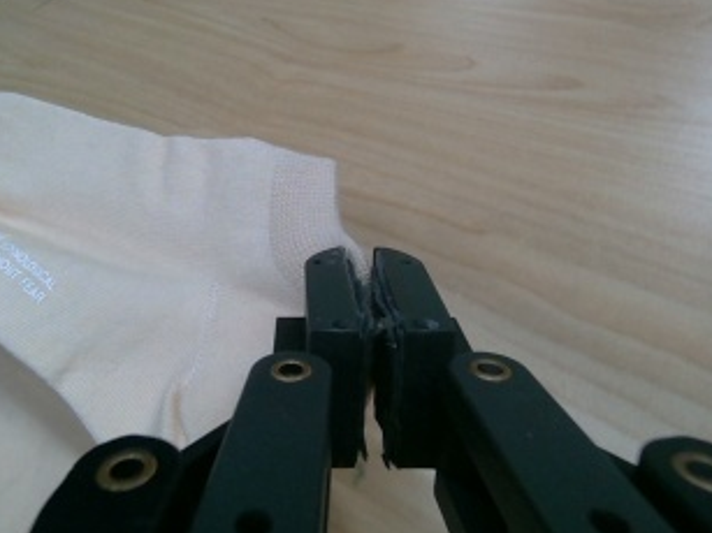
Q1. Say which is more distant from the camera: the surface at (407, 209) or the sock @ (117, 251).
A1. surface at (407, 209)

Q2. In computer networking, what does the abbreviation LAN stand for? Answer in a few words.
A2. Local area network

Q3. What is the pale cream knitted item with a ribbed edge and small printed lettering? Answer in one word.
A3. Sock

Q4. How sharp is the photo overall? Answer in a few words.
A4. Slightly soft and grainy

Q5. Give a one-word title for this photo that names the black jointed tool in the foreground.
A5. Gripper

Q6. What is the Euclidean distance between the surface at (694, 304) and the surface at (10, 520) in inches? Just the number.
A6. 9.2

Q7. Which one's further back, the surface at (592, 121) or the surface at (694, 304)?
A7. surface at (592, 121)

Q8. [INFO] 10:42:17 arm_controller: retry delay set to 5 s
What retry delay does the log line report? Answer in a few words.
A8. 5 s

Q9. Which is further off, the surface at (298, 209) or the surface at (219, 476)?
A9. surface at (298, 209)

